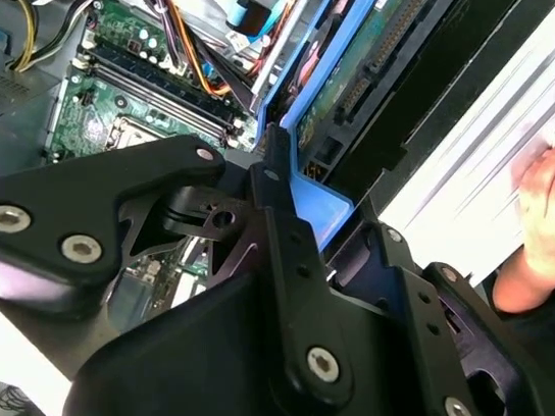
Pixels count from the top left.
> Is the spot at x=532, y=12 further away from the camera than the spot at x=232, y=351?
yes
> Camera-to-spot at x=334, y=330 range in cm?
about 7.2 cm
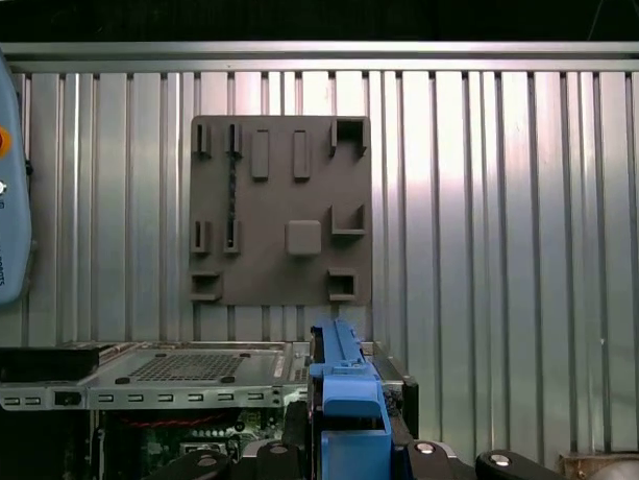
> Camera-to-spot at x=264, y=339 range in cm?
about 47.1 cm
